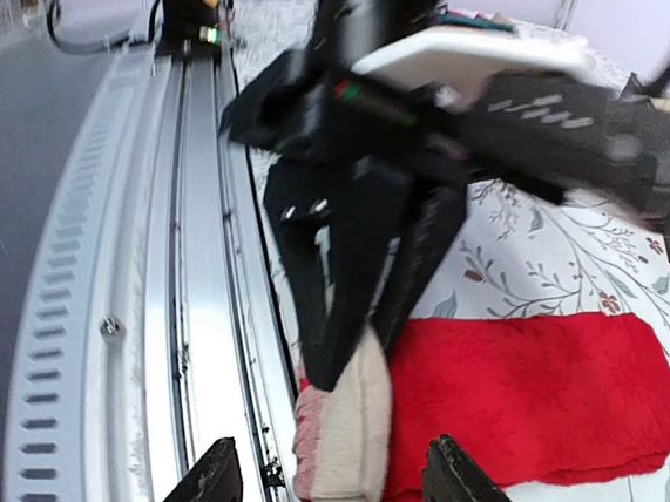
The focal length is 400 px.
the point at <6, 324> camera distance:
14.9cm
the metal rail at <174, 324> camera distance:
16.7cm
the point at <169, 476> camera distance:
12.2cm
